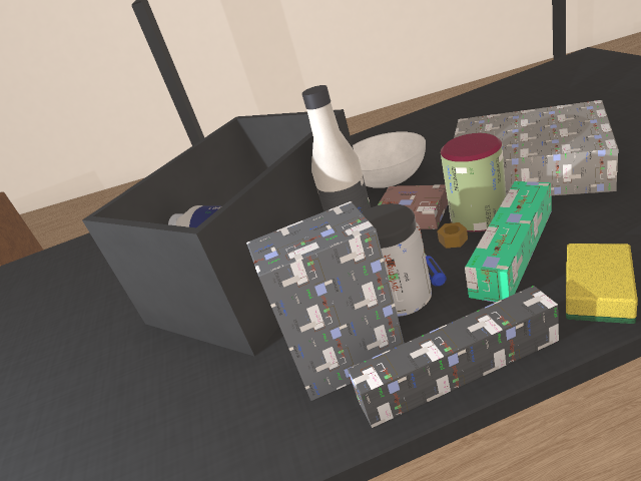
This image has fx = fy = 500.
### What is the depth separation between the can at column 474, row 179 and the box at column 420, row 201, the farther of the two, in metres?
Looks like 0.092 m.

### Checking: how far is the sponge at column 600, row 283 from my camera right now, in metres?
0.479 m from the camera.

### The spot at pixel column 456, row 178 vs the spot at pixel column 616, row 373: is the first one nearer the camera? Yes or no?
Yes

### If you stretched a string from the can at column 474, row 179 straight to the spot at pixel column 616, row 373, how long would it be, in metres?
About 1.120 m.

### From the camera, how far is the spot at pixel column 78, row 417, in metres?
Estimated at 0.562 m.

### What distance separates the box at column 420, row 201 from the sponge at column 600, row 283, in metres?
That's roughly 0.271 m.

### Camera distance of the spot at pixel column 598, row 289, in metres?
Maybe 0.473 m.

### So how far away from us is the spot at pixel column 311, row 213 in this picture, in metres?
Somewhere near 0.635 m.

